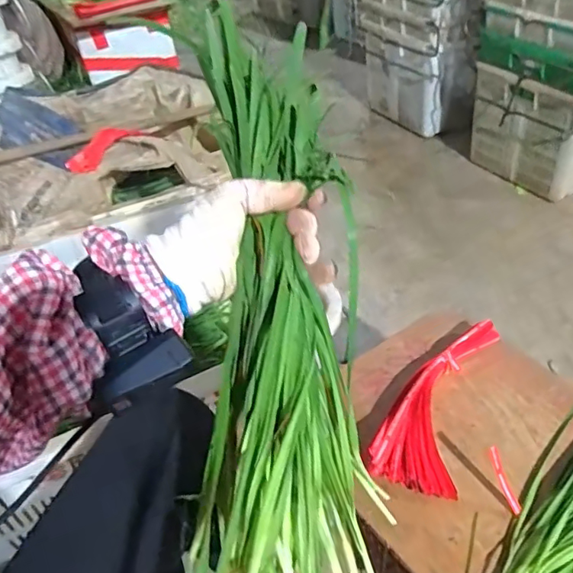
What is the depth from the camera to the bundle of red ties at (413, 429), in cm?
73.8
